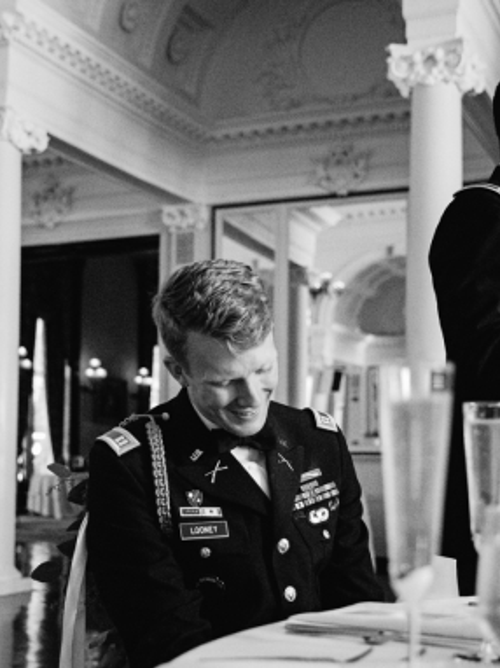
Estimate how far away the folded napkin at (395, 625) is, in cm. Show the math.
Opposite edges: (286, 621), (484, 630)
Real size ≈ 28.6 cm
Apparent size = √((484 − 286)² + (630 − 621)²) = 198 px
Focal length ≈ 1010 px
Distance = focal length × real size ÷ apparent size = 1010 × 28.6 ÷ 198 = 145.9 cm
